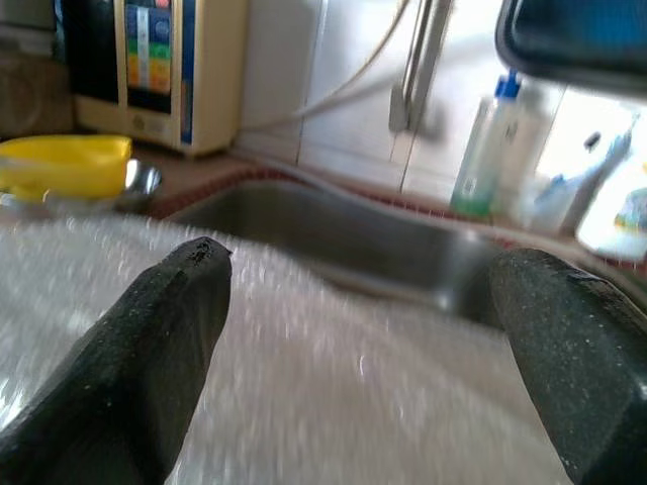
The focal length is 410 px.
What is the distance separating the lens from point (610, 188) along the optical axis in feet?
1.833

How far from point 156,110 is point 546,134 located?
593mm

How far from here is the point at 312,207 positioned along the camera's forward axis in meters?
0.653

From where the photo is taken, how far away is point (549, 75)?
1.851ft

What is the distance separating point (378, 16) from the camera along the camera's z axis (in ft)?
2.060

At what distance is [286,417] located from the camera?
197 millimetres

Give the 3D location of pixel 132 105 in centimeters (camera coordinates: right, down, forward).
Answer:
(-27.9, -19.5, 59.4)

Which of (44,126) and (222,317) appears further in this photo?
(44,126)

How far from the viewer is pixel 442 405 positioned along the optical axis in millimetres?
207

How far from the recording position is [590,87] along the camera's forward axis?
554mm

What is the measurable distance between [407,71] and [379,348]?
506 millimetres

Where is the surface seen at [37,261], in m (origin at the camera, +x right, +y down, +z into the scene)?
(-0.198, 0.017, 0.279)

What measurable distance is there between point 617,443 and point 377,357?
17.4 cm

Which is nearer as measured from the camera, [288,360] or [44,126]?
[288,360]

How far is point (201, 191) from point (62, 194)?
0.641 ft

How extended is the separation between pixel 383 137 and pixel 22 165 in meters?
0.510

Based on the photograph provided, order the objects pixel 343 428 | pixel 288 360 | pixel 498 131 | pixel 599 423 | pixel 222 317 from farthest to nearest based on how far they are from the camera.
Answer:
pixel 498 131 → pixel 288 360 → pixel 343 428 → pixel 222 317 → pixel 599 423

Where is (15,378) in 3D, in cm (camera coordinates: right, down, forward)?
(-15.3, 7.1, 20.1)

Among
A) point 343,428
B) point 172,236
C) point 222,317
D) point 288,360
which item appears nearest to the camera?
point 222,317

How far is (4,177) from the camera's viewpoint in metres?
0.331

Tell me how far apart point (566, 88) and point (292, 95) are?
16.89 inches

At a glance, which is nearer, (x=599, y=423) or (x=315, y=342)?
(x=599, y=423)

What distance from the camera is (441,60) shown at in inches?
24.52
